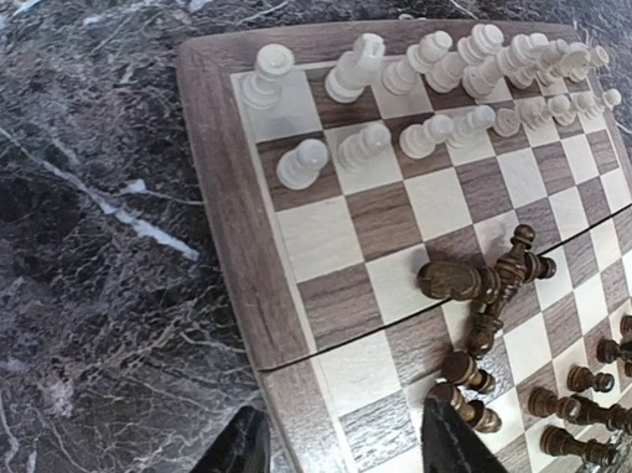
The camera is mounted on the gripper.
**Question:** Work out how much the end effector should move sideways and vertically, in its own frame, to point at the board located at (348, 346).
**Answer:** Right by 0.1 inches and down by 1.4 inches

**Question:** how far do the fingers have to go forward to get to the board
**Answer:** 2.6 inches

